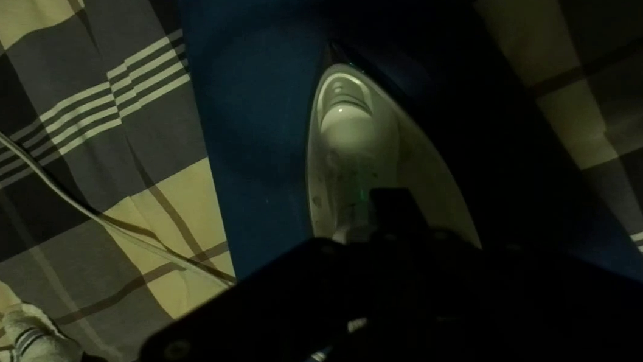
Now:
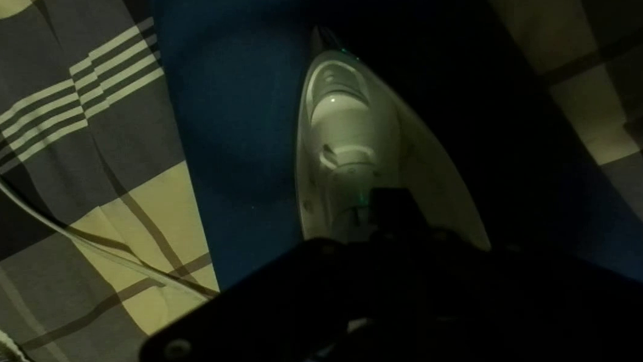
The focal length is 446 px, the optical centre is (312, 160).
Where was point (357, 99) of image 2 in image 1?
[362, 109]
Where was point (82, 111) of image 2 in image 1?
[117, 110]
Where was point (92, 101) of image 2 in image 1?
[126, 102]
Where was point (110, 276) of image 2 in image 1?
[137, 260]
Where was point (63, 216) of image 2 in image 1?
[97, 204]
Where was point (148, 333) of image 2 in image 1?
[168, 315]
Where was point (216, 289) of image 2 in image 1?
[232, 275]
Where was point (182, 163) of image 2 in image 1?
[204, 159]
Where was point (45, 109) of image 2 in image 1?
[84, 108]
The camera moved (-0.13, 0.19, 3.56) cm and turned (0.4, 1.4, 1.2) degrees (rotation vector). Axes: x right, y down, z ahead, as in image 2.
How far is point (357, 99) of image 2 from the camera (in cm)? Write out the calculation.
In image 1: (362, 109)
Lens distortion: small
Corrected for the turn = (362, 109) rotated by (-0.4, -1.4, -1.2) degrees = (350, 111)
Disparity in y = 111 - 99 = 12 px
Pixels from centre = 111 - 160 = -49 px
Depth = (focal length · move down - pixels from centre · move ahead) / disparity = (446 · 0.19 - (-49) · 3.56) / 12 = (84.74 - (-174.44)) / 12 = 259.18 / 12 = 21.6 cm
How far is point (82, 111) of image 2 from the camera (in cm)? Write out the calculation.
In image 1: (117, 110)
Lens distortion: small
Corrected for the turn = (117, 110) rotated by (-0.4, -1.4, -1.2) degrees = (103, 117)
Disparity in x = 103 - 82 = 21 px
Pixels from centre = 103 - 312 = -209 px
Depth = (focal length · move right - pixels from centre · move ahead) / disparity = (446 · (-0.13) - (-209) · 3.56) / 21 = (-57.98 - (-744.04)) / 21 = 686.06 / 21 = 32.7 cm
